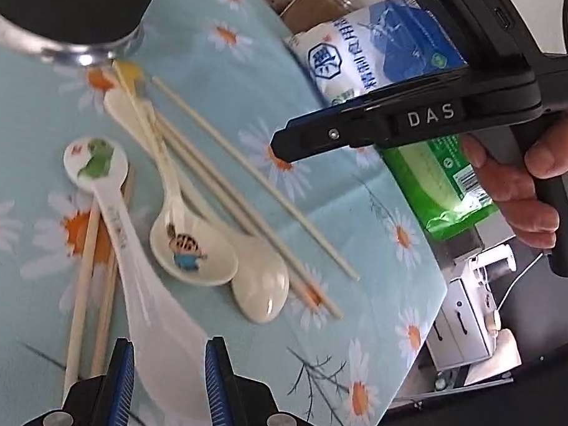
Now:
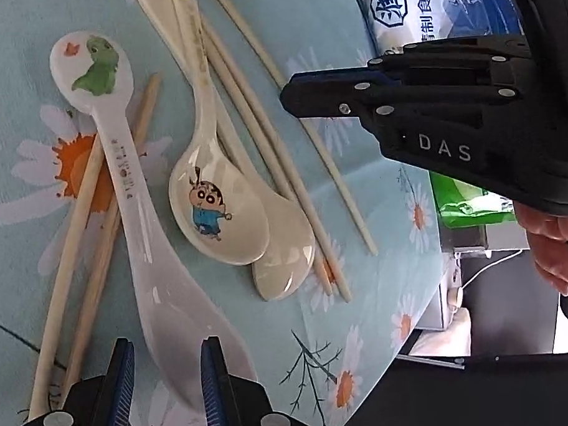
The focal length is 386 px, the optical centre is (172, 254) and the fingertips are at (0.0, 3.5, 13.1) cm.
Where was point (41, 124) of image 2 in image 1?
[49, 208]
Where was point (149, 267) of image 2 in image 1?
[141, 297]
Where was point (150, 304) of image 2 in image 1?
[142, 325]
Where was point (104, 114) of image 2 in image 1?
[102, 190]
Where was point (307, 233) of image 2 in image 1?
[278, 264]
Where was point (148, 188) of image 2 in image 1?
[138, 239]
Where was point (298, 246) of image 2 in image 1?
[271, 276]
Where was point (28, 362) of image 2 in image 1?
[57, 377]
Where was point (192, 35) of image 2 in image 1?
[150, 127]
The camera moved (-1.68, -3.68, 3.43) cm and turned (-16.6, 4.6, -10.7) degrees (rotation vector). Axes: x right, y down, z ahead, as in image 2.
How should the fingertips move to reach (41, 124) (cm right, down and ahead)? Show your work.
Match in image 1: (49, 208)
Lens distortion: too large to triangulate
Depth ≈ 11.5 cm
Right of the camera ≈ -4.2 cm
Down from the camera ≈ -4.2 cm
Offset = (right, down, depth) − fingertips = (-4.2, -4.2, 11.5) − (0.0, 3.5, 13.1) = (-4.2, -7.7, -1.6) cm
Between the fingers? no
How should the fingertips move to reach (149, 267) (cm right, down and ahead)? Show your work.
Match in image 1: (141, 297)
Lens distortion: small
With the camera's turn undone = (141, 297) rotated by (16.6, -4.6, 10.7) degrees = (112, 175)
Shift in y = 175 − 267 = -92 px
Pixels from centre = 175 − 254 = -79 px
Depth = (focal length × move down − pixels from centre × move ahead) / shift = (386 × (-3.68) − (-79) × 3.43) / (-92) = (-1420.48 − (-270.97)) / (-92) = -1149.51 / (-92) = 12.5 cm
Right of the camera = (x − centre x) × depth / focal length = (149 − 172) × 12.5 / 386 = -0.7 cm
Down from the camera = (y − centre y) × depth / focal length = (267 − 254) × 12.5 / 386 = 0.4 cm
Offset = (right, down, depth) − fingertips = (-0.7, 0.4, 12.5) − (0.0, 3.5, 13.1) = (-0.7, -3.1, -0.6) cm
Between the fingers? no
